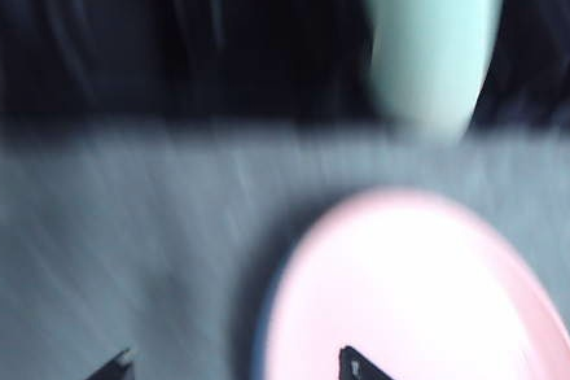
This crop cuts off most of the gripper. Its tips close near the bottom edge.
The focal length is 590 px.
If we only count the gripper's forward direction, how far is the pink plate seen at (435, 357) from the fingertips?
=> 169 mm.
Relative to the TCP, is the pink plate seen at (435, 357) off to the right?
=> Yep.
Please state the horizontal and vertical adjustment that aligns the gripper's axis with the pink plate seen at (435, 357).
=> 106 mm to the right; 107 mm down.
